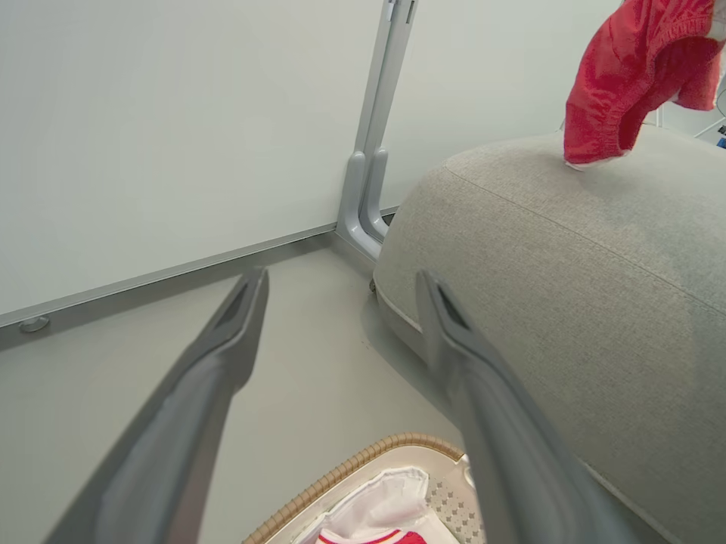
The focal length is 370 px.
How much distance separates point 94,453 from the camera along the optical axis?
371 mm

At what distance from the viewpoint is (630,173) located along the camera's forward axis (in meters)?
0.452

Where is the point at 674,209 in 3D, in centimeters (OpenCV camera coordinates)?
(31.5, -6.4, 39.3)

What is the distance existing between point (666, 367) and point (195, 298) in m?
0.582

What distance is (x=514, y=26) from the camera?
2.582 feet

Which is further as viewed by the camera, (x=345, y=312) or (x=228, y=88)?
(x=345, y=312)

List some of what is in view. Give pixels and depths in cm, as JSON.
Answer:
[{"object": "red garment", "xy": [625, 75], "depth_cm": 37.6}, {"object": "grey seat", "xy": [603, 301], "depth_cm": 35.8}]

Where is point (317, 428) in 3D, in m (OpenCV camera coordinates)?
(-0.058, 0.196, 0.469)

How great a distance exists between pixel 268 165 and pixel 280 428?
37.3cm

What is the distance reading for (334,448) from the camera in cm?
45.5

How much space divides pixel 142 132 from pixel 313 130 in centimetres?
25.7

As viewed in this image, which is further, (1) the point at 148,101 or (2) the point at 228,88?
(2) the point at 228,88

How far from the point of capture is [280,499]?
0.395 meters

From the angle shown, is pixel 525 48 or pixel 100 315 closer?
pixel 100 315

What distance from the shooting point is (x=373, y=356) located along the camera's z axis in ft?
1.924

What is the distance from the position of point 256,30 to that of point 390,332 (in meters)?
0.480

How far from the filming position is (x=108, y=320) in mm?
503

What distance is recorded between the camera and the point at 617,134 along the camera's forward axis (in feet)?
1.307
